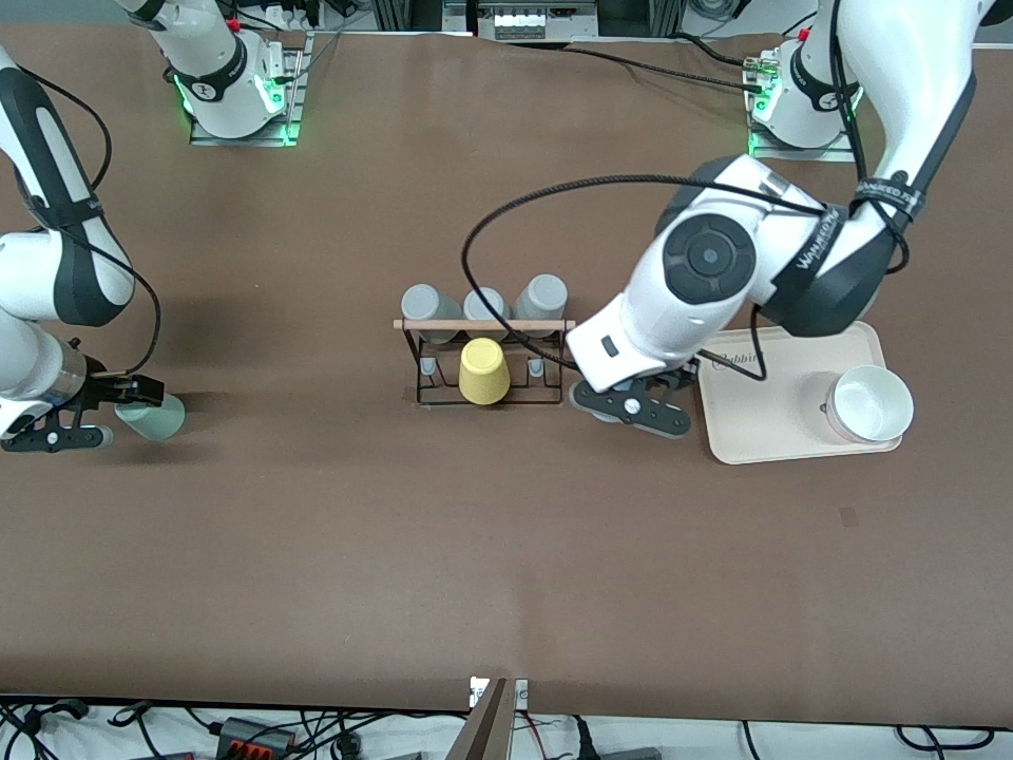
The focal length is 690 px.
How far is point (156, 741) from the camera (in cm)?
95.3
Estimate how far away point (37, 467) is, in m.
1.071
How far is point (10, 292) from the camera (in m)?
0.713
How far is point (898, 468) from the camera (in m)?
1.070
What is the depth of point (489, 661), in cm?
97.7
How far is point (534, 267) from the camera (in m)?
1.186
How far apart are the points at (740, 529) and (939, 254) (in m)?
0.612
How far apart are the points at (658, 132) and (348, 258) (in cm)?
61.5
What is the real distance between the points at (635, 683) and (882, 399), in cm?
58.0
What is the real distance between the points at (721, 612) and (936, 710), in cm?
31.7
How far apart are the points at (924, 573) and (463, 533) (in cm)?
68.7
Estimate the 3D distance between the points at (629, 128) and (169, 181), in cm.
84.5
